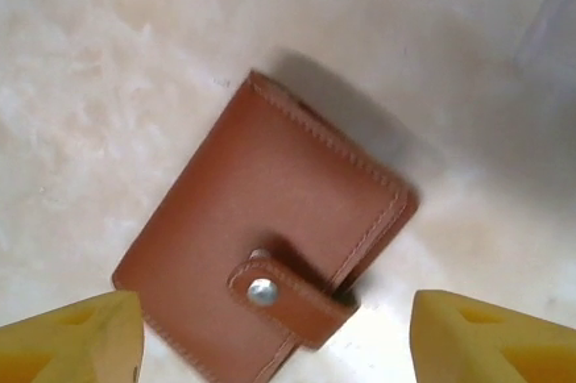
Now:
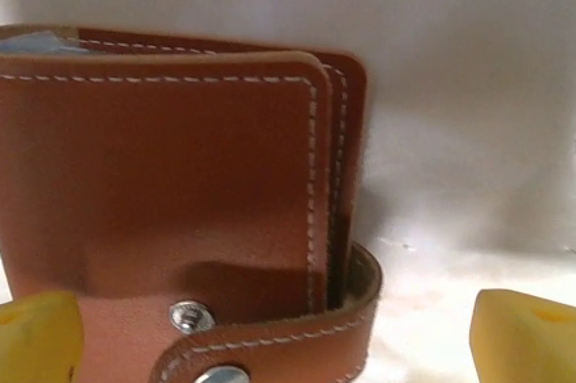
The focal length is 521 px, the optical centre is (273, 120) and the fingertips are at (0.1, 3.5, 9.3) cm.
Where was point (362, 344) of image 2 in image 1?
[330, 331]
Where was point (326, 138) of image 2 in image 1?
[387, 220]
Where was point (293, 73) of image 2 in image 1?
[394, 184]
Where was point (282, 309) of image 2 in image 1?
[310, 285]
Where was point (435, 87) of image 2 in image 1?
[442, 237]
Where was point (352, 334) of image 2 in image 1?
[329, 321]
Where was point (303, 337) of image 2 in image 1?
[311, 301]
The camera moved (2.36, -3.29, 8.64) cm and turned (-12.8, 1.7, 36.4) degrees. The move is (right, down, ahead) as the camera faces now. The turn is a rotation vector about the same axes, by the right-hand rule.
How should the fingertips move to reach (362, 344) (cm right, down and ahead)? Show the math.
Same point in image 1: (330, 331)
Lens distortion: small
Corrected for the turn = (330, 331) rotated by (12.8, -1.7, -36.4) degrees = (386, 147)
Parallax in y = 147 - 344 = -197 px
Pixels from centre = 147 - 120 = 27 px
Depth = (focal length * move down - pixels from centre * move ahead) / parallax = (521 * (-3.29) - 27 * 8.64) / (-197) = (-1714.09 - 233.28) / (-197) = -1947.37 / (-197) = 9.9 cm
Right of the camera = (x - centre x) * depth / focal length = (362 - 273) * 9.9 / 521 = 1.7 cm
Down from the camera = (y - centre y) * depth / focal length = (344 - 120) * 9.9 / 521 = 4.3 cm
From the fingertips = (right, down, depth) - fingertips = (1.7, 4.3, 9.9) - (0.1, 3.5, 9.3) = (1.6, 0.8, 0.6) cm
Would the fingertips close on that exact spot? yes
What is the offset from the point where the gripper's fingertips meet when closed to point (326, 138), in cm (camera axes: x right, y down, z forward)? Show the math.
Same point in image 1: (387, 220)
Lens distortion: small
Corrected for the turn = (387, 220) rotated by (12.8, -1.7, -36.4) degrees = (373, 28)
Parallax in y = 28 - 138 = -110 px
Pixels from centre = 28 - 120 = -92 px
Depth = (focal length * move down - pixels from centre * move ahead) / parallax = (521 * (-3.29) - (-92) * 8.64) / (-110) = (-1714.09 - (-794.88)) / (-110) = -919.21 / (-110) = 8.4 cm
Right of the camera = (x - centre x) * depth / focal length = (326 - 273) * 8.4 / 521 = 0.9 cm
Down from the camera = (y - centre y) * depth / focal length = (138 - 120) * 8.4 / 521 = 0.3 cm
From the fingertips = (right, down, depth) - fingertips = (0.9, 0.3, 8.4) - (0.1, 3.5, 9.3) = (0.8, -3.2, -0.9) cm
Would the fingertips close on that exact spot? no
